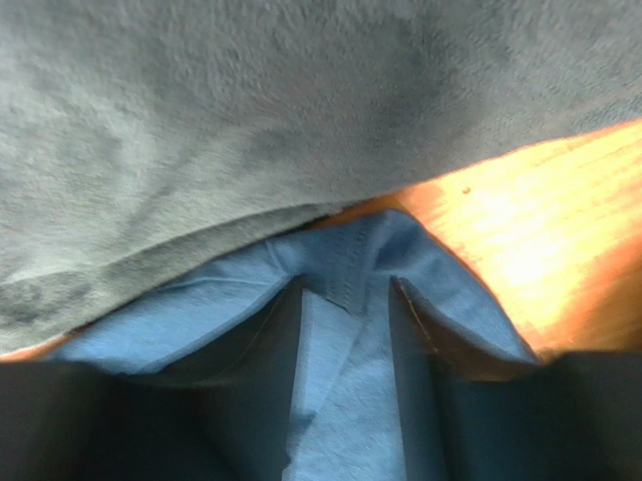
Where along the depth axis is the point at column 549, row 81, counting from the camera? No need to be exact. 3 in.
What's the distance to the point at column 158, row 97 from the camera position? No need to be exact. About 3 in.
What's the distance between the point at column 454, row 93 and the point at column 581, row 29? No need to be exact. Somewhere around 1 in.
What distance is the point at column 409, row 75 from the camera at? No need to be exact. About 3 in from the camera.
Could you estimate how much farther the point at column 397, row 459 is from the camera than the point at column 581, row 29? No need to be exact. Looks like 5 in.
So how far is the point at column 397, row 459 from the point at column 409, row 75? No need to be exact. Straight line: 7 in.
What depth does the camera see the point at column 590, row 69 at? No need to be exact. I'd estimate 3 in.
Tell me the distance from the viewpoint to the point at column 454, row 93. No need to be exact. I'd estimate 3 in.
